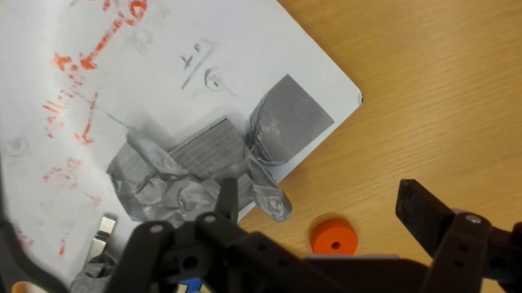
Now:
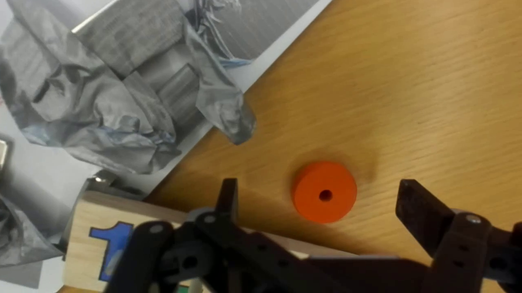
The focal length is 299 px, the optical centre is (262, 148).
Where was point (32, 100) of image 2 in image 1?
[135, 192]
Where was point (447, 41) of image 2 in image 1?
[420, 143]
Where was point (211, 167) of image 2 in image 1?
[254, 227]
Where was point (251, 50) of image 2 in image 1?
[286, 156]
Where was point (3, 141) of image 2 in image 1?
[112, 218]
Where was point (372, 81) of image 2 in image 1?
[369, 169]
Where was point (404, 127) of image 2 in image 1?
[391, 197]
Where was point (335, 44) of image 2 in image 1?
[342, 147]
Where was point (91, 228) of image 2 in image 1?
hidden
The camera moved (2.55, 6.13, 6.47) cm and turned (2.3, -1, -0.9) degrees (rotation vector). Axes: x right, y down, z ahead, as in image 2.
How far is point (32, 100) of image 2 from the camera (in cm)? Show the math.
In image 1: (135, 192)
Lens distortion: small
Corrected for the turn = (135, 192) rotated by (-2.3, 1, 0.9) degrees = (140, 202)
Shift in x = 140 − 32 = 108 px
Pixels from centre = 140 − 262 = -122 px
Depth = (focal length × move right − pixels from centre × move ahead) ÷ shift = (299 × 2.55 − (-122) × 6.47) ÷ 108 = (762.45 − (-789.34)) ÷ 108 = 1551.79 ÷ 108 = 14.4 cm
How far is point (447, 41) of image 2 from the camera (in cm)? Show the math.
In image 1: (420, 143)
Lens distortion: small
Corrected for the turn = (420, 143) rotated by (-2.3, 1, 0.9) degrees = (427, 158)
Shift in y = 158 − 41 = 117 px
Pixels from centre = 158 − 148 = 10 px
Depth = (focal length × move down − pixels from centre × move ahead) ÷ shift = (299 × 6.13 − 10 × 6.47) ÷ 117 = (1832.87 − 64.7) ÷ 117 = 1768.17 ÷ 117 = 15.1 cm
